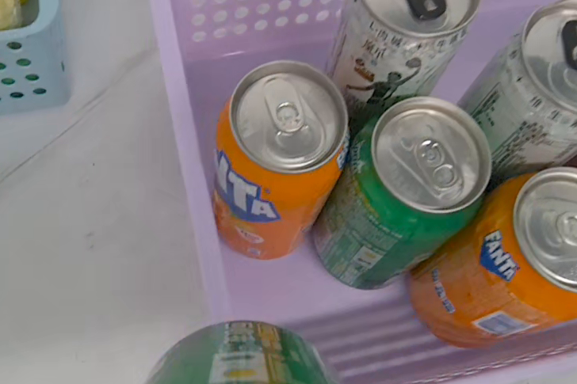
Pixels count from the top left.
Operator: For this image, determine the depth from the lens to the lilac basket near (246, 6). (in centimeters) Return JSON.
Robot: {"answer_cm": 35}
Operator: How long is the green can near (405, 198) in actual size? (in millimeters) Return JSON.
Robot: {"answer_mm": 102}
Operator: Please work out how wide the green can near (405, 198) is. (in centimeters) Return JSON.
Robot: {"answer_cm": 6}
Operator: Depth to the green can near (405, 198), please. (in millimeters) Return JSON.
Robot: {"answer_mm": 230}
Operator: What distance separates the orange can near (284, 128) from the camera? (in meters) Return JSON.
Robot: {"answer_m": 0.24}
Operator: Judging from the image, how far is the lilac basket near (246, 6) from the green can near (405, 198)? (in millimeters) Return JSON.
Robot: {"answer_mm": 180}
